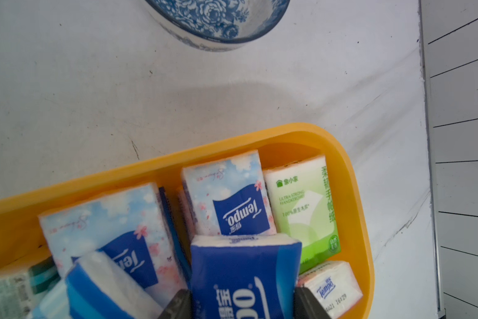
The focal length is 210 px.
length of the green packet @ x=298, y=186 = 2.7 inches.
camera depth of the green packet @ x=298, y=186 = 5.4 inches.
